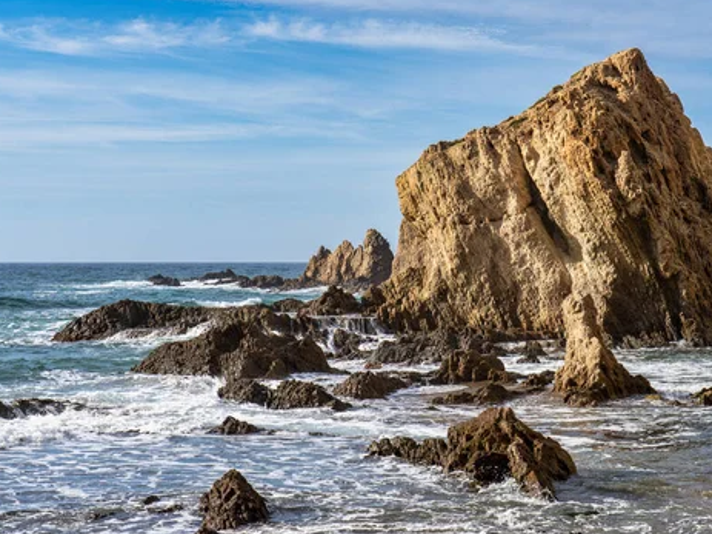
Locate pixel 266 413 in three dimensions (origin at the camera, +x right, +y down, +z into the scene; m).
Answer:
(-2.05, 3.35, 22.45)

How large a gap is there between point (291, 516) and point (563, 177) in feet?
82.8

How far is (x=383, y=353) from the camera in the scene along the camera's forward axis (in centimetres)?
3303

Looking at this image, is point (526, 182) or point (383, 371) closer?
point (383, 371)

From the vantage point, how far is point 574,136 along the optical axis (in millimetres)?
35040

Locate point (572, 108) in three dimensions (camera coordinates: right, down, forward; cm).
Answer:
(789, -577, 3532)

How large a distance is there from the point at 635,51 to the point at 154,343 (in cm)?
2262

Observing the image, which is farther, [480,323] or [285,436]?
[480,323]

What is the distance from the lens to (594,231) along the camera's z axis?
34.8 metres

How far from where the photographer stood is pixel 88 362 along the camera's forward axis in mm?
33843

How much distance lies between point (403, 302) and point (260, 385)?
16.5 metres

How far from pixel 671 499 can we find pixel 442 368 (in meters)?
14.0

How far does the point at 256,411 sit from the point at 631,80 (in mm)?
22006

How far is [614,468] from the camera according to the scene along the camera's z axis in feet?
50.3

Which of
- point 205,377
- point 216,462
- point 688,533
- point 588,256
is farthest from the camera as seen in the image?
point 588,256

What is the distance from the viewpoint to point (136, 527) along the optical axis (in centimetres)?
1273

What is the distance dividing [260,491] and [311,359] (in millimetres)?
15711

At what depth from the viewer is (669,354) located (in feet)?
103

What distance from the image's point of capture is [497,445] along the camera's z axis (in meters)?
15.1

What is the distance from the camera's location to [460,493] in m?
14.1

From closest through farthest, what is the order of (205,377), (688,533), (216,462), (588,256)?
1. (688,533)
2. (216,462)
3. (205,377)
4. (588,256)

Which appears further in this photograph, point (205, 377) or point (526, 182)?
point (526, 182)

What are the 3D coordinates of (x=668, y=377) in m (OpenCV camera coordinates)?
(8.44, 2.99, 26.21)
